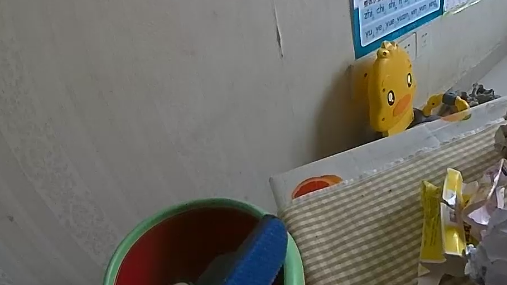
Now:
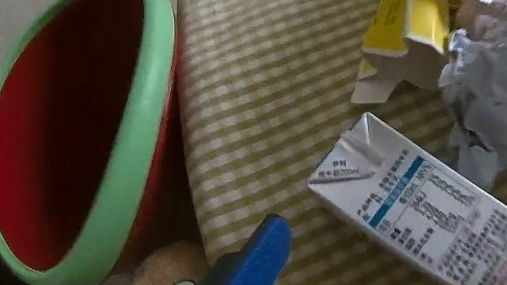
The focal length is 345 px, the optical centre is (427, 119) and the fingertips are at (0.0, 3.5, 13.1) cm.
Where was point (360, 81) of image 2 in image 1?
[420, 276]
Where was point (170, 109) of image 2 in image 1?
out of view
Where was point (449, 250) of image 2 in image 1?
out of view
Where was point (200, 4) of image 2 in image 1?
[305, 231]
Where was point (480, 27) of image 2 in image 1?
[483, 239]
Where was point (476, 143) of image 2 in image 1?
out of view
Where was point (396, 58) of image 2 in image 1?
[439, 263]
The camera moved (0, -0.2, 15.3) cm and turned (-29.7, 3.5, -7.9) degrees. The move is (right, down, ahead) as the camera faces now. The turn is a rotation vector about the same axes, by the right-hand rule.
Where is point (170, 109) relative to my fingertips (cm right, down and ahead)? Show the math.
Match in image 1: out of view, so can't triangulate
Depth by eye ≈ 15.3 cm
Right of the camera ≈ -14.4 cm
Down from the camera ≈ -0.6 cm
From the fingertips = (right, down, depth) - fingertips = (-14.4, -0.6, 15.3) - (0.0, 3.5, 13.1) = (-14.4, -4.1, 2.2) cm
Between the fingers? no
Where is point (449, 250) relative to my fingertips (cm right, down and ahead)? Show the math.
Match in image 1: out of view, so can't triangulate
Depth by eye ≈ 11.4 cm
Right of the camera ≈ 0.8 cm
Down from the camera ≈ 4.6 cm
From the fingertips = (right, down, depth) - fingertips = (0.8, 4.6, 11.4) - (0.0, 3.5, 13.1) = (0.8, 1.1, -1.7) cm
Between the fingers? yes
